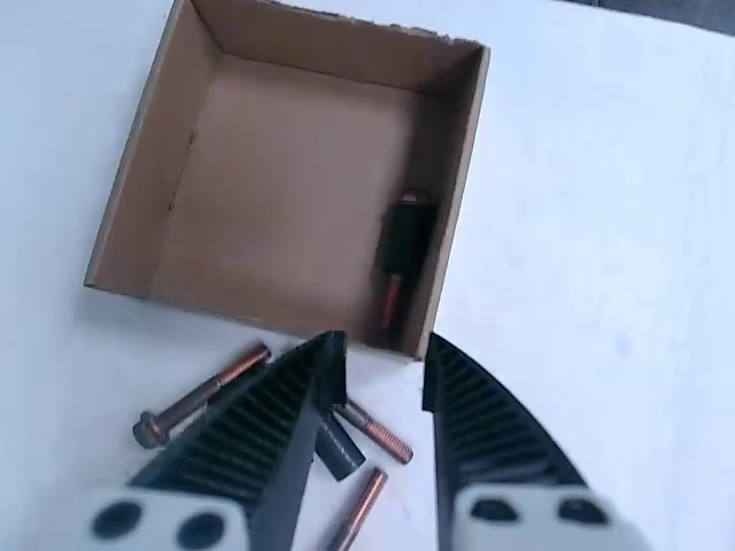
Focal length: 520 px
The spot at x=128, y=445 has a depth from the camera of 0.255 m.
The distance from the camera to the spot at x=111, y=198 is 0.234 m.
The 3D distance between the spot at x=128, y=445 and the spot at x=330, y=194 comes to 0.161 m.
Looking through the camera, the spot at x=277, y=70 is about 0.287 m away.
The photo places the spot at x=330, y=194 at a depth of 0.274 m.
